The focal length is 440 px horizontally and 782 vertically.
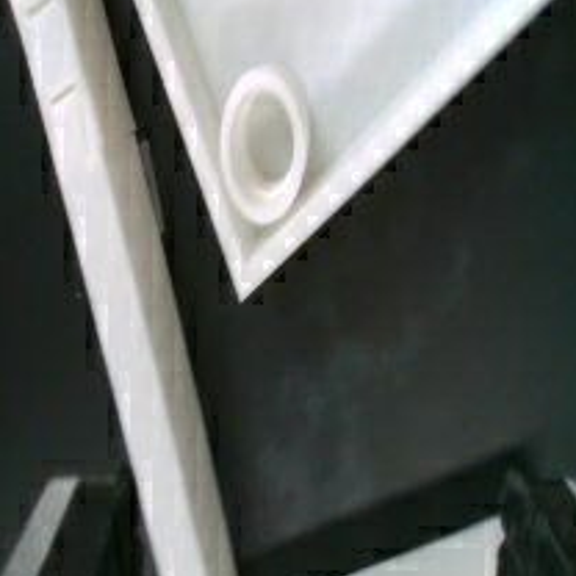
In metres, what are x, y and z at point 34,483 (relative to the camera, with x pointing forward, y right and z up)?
(0.235, -0.135, -0.059)

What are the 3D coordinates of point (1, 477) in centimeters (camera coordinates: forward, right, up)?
(23.7, -15.4, -5.7)

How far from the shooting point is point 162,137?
0.198 metres

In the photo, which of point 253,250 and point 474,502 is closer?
point 253,250

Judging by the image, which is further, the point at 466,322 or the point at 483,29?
the point at 466,322

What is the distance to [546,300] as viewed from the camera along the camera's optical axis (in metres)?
0.191

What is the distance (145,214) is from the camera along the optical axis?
0.645 ft

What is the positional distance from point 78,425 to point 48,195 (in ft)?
0.220

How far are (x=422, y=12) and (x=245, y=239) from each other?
8.8 cm

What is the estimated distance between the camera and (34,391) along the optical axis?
0.226m

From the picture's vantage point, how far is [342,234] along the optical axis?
19.6 centimetres

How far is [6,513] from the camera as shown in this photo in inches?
9.47

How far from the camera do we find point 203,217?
20.2 cm

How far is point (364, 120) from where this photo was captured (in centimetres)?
18.4

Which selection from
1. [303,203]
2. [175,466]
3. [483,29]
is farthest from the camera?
[175,466]

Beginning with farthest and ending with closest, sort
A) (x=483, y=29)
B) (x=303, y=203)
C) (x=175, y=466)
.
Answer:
1. (x=175, y=466)
2. (x=303, y=203)
3. (x=483, y=29)

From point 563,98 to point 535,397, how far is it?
2.92 inches

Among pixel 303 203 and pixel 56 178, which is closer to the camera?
pixel 303 203

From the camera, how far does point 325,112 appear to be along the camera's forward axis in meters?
0.186

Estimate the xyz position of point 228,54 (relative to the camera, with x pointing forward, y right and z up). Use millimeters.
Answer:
(186, -25, 56)

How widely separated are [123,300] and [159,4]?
69 millimetres

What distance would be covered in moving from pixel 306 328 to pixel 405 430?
55 millimetres

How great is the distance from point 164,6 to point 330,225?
85mm
